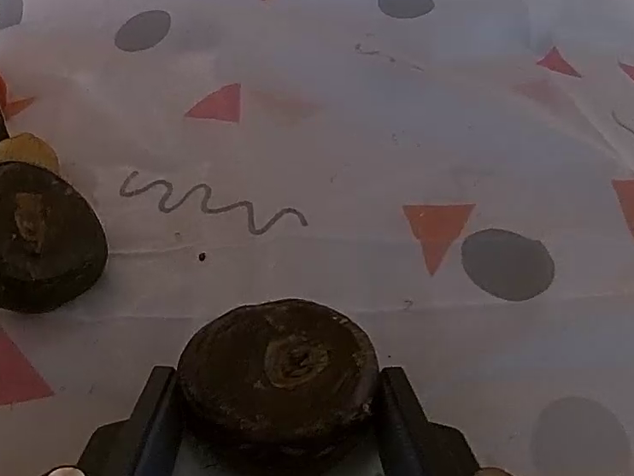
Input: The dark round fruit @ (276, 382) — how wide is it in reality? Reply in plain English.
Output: Close to 0.041 metres.
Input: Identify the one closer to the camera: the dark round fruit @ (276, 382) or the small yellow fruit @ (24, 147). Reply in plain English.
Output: Should be the dark round fruit.
